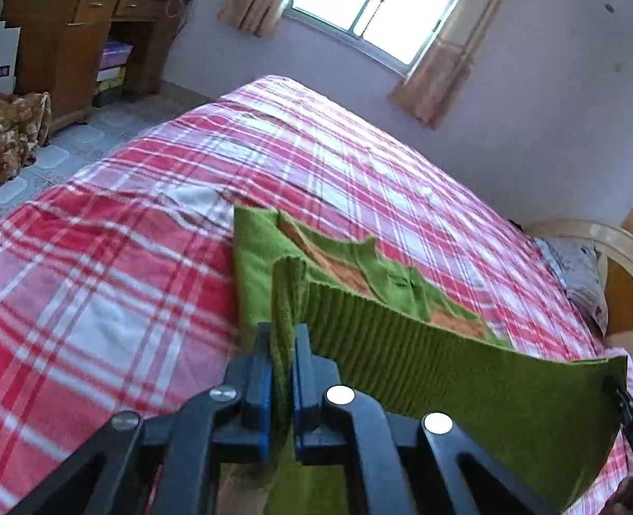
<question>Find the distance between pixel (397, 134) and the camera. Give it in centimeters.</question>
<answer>Approximately 207.0 centimeters</answer>
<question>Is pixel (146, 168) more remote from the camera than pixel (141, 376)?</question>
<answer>Yes</answer>
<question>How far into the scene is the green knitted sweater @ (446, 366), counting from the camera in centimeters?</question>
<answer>Approximately 17.9 centimeters</answer>
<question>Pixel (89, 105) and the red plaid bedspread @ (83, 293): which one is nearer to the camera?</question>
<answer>The red plaid bedspread @ (83, 293)</answer>
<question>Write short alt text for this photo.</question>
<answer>Gripper holding a green knitted garment over a plaid bed</answer>
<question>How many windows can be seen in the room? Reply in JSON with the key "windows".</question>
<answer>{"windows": 1}</answer>
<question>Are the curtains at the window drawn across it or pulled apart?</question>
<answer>The curtains are pulled apart, leaving the window uncovered between them.</answer>
